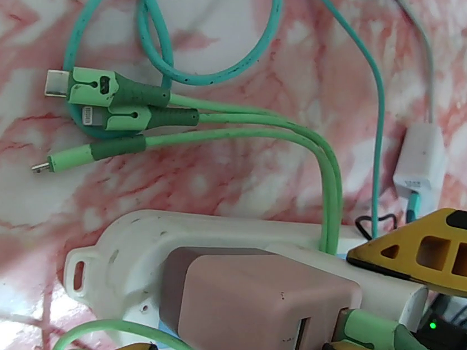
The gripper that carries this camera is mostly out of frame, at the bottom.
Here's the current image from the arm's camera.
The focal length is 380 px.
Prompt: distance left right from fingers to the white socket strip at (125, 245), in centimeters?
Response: Left: 2.8cm.

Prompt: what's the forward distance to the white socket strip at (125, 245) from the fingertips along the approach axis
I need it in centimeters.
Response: 2.8cm.

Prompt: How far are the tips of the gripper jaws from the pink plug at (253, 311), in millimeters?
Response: 22mm.

